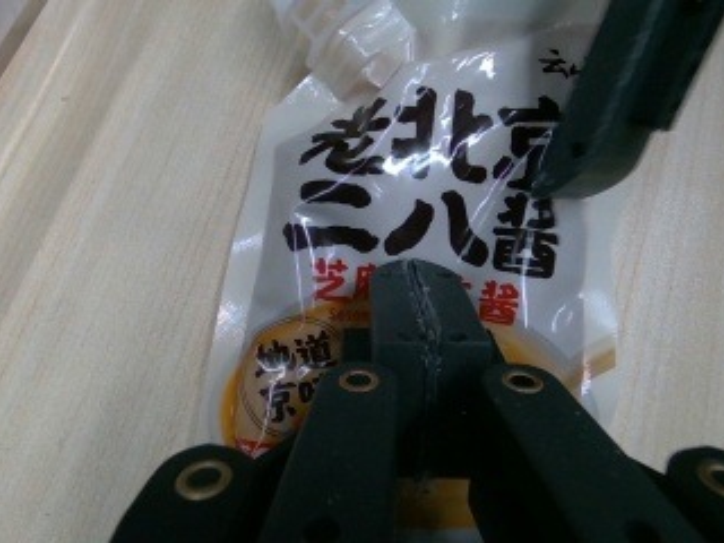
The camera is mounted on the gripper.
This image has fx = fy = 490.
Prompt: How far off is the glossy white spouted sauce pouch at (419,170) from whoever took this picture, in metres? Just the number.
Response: 0.102

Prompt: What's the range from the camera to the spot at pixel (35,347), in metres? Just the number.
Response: 0.109

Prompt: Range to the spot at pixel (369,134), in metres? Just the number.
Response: 0.104

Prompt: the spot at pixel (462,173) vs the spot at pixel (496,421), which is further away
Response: spot at pixel (462,173)

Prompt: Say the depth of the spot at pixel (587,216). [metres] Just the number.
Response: 0.093

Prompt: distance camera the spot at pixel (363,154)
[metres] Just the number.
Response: 0.103

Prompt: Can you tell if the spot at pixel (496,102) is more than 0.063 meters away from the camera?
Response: Yes

